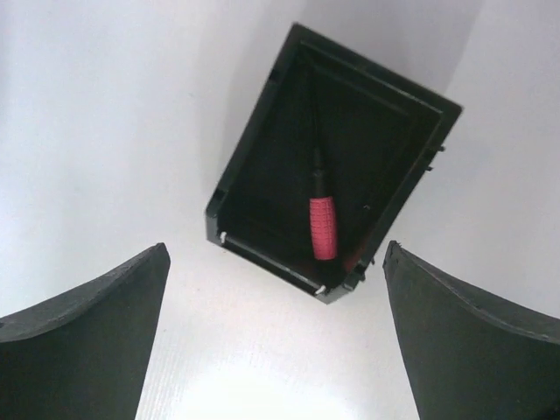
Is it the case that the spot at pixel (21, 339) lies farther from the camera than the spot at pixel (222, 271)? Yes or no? no
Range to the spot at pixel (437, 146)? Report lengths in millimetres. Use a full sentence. The z-distance from the camera to the spot at pixel (437, 146) is 229 mm.
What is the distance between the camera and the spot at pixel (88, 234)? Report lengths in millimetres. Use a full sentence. From the look of it, the spot at pixel (88, 234) is 376 mm from the camera.
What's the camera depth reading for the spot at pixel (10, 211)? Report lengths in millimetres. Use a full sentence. The camera is separated from the spot at pixel (10, 211) by 384 mm.
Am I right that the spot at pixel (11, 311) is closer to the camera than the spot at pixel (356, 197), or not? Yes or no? no
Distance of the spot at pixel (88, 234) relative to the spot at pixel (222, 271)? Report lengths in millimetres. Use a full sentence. The segment joining the spot at pixel (222, 271) and the spot at pixel (88, 234) has a length of 141 mm.
